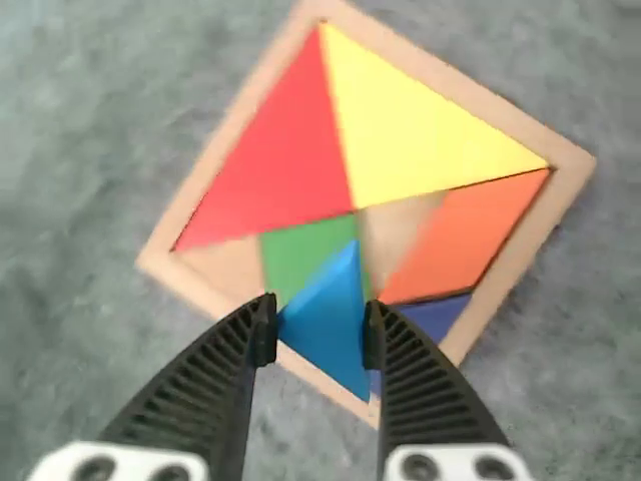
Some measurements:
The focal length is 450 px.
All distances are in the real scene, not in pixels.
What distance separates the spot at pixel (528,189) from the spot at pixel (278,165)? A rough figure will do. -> 91 millimeters
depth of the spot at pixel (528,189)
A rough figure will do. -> 163 millimeters
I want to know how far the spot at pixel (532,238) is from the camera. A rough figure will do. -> 165 millimeters
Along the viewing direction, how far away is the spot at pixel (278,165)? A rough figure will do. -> 175 millimeters
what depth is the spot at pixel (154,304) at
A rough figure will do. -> 185 millimeters
